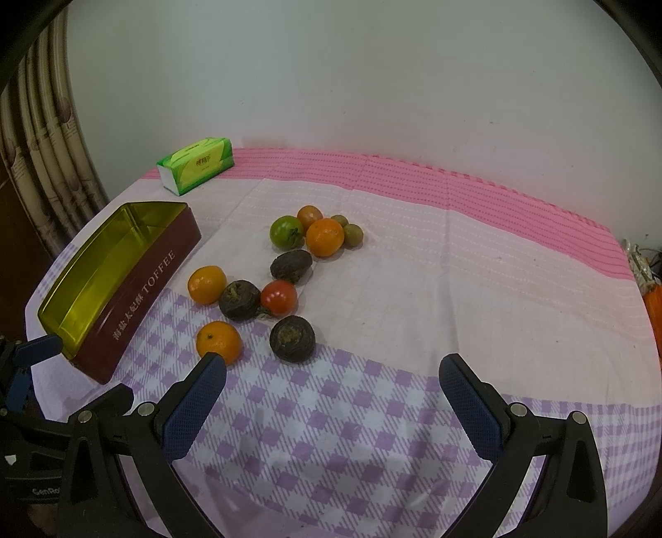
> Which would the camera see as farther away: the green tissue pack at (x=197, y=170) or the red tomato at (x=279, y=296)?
green tissue pack
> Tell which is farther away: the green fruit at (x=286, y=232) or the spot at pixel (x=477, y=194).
spot at pixel (x=477, y=194)
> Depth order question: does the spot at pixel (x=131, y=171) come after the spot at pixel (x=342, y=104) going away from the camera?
yep
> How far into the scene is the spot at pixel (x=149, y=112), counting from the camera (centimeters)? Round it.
47
